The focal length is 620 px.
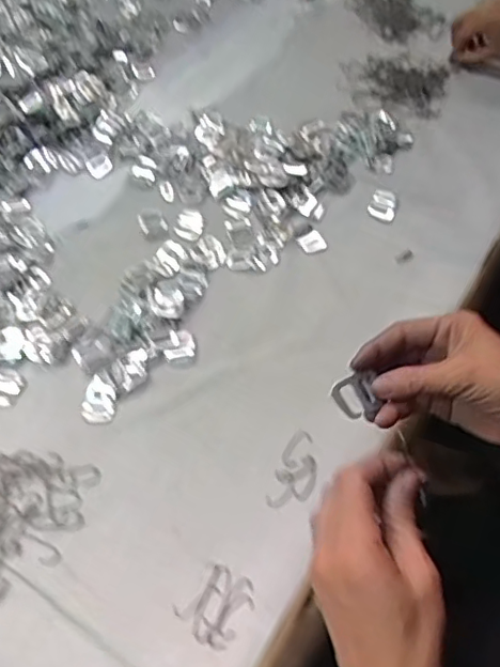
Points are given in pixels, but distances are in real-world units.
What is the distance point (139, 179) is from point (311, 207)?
0.195 metres

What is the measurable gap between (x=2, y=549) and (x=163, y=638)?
0.143m

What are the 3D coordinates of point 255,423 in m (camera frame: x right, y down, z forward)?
(0.005, 0.078, 0.542)

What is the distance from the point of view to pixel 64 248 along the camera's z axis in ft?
2.145

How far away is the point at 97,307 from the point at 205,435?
16.9 cm

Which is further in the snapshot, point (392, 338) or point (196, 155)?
point (196, 155)

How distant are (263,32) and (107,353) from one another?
52.8cm

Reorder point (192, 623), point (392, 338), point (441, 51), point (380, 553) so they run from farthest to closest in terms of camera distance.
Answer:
point (441, 51), point (192, 623), point (392, 338), point (380, 553)

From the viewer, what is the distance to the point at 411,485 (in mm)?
331

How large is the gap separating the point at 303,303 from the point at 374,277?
7.7 cm

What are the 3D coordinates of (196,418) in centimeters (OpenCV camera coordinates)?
(-4.6, 7.3, 54.4)

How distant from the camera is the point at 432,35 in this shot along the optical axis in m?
0.813

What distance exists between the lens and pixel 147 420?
544 millimetres

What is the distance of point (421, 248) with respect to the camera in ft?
2.045

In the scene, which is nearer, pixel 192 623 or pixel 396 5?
pixel 192 623

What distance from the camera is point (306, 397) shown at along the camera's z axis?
555 mm

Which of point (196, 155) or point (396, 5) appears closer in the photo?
point (196, 155)

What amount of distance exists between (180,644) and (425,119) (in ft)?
2.005

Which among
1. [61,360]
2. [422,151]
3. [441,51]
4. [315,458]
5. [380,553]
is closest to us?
[380,553]

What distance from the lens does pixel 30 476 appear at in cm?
52.5

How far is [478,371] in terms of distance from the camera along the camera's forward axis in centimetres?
36.7

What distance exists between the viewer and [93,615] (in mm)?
462

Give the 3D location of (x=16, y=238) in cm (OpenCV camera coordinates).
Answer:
(-24.1, -9.8, 65.7)
